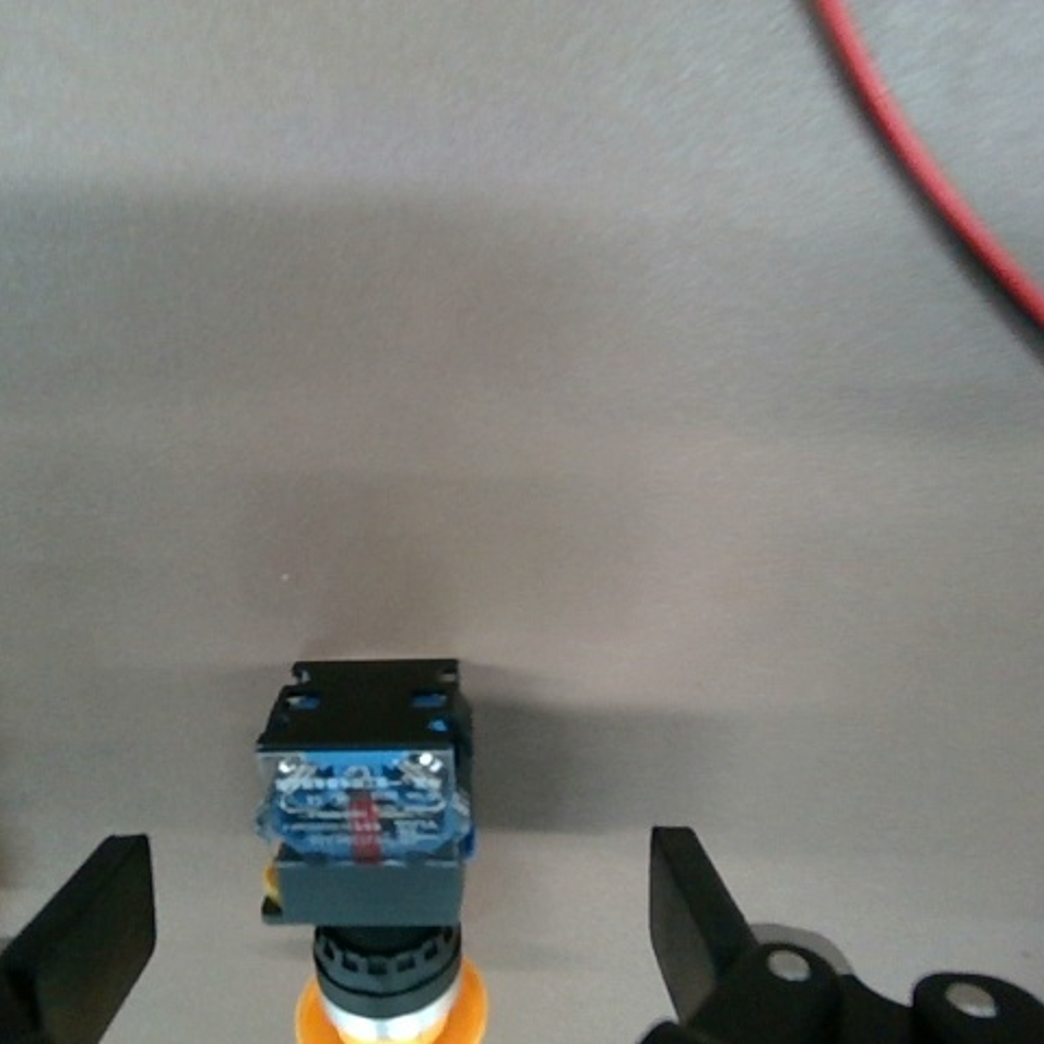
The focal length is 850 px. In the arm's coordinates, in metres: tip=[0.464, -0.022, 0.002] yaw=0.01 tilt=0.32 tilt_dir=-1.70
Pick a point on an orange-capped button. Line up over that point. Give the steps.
Orange-capped button: pixel (368, 803)
Where the gripper would land: (406, 850)
Error right in the picture ≈ -0.004 m
Error up in the picture ≈ 0.024 m
Picture right, in the arm's axes = (cos(yaw), sin(yaw)) = (cos(0.01), sin(0.01)) = (1.000, 0.010)
Picture up, in the arm's axes = (-sin(yaw), cos(yaw)) = (-0.010, 1.000)
Move = error right * picture right + error up * picture up = -0.004 * (1.000, 0.010) + 0.024 * (-0.010, 1.000) = (-0.004, 0.024) m
Goal = tip + move = (0.464, -0.022) + (-0.004, 0.024) = (0.460, 0.002) m
Distance to move = sqrt((-0.004)^2 + 0.024^2) = 0.024 m
Lined up before moving (within 0.02 m)? 0.024 >= 0.02, so no
